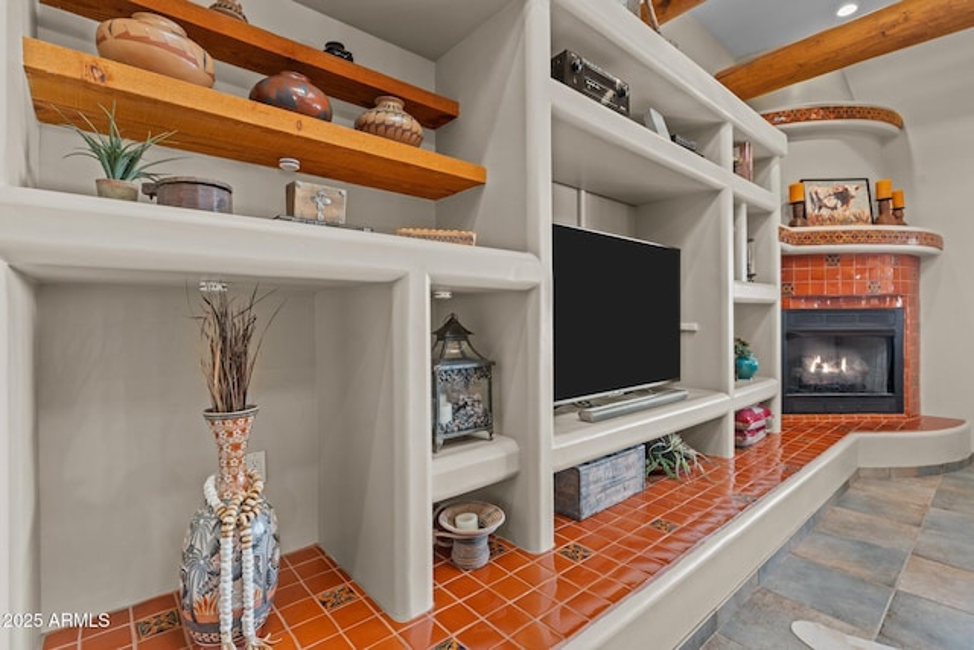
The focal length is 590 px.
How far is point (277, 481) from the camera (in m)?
2.02
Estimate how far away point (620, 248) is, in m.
2.69
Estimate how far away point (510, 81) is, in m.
2.09
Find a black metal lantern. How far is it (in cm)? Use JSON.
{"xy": [458, 385], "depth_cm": 203.8}
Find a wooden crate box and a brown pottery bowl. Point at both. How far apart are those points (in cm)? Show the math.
Wooden crate box: at (600, 483), depth ≈ 238.3 cm
Brown pottery bowl: at (292, 95), depth ≈ 174.5 cm
Offset in the image plane ≈ 167.4 cm
Depth offset = 238.3 - 174.5 = 63.8 cm
Distance = √(offset in the image plane² + depth offset²) = √(167.4² + 63.8²) = 179.1 cm
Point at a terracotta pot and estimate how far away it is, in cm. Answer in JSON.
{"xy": [154, 47], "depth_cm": 150.5}
